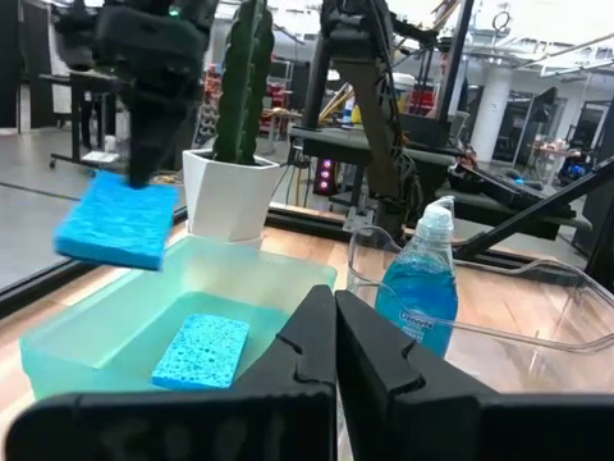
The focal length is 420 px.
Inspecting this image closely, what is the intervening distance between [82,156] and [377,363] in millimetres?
4250

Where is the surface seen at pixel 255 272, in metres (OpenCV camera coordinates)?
(-0.063, 0.050, 0.498)

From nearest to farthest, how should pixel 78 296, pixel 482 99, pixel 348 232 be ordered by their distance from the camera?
pixel 78 296 → pixel 348 232 → pixel 482 99

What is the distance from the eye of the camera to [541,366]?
0.404m

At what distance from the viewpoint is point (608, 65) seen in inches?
152.70

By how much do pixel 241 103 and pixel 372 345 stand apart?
1.767ft

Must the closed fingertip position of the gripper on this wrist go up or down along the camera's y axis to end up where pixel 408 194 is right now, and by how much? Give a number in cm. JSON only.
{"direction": "up", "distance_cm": 8.6}

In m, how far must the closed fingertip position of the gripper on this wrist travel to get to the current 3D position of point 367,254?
0.454

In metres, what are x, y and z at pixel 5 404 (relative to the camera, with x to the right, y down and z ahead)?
(-0.227, 0.131, 0.303)

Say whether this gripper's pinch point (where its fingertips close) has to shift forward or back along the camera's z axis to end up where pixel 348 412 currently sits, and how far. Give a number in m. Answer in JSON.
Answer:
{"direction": "back", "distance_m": 0.024}

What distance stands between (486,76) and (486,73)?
0.080 ft

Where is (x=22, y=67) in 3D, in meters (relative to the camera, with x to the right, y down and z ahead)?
(-2.791, -1.599, 3.986)

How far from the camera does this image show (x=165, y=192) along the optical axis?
29.5cm

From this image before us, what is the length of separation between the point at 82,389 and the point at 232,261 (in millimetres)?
243

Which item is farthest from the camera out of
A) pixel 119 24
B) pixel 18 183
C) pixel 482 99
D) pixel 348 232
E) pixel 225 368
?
pixel 482 99

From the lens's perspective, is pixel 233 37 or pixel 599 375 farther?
pixel 233 37

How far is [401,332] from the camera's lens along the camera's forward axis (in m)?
0.079

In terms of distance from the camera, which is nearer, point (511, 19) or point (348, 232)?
point (348, 232)

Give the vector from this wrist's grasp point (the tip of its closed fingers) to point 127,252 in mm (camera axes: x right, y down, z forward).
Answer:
(-108, -8, 118)

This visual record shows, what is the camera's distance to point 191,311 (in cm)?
46.8

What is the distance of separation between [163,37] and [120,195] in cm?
11.1

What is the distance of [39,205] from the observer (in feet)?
9.309

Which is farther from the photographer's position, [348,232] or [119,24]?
[348,232]

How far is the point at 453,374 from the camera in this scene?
0.064m

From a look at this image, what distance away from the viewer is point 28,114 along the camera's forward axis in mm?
4333

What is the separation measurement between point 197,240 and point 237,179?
112 mm

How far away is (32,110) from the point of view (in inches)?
171.63
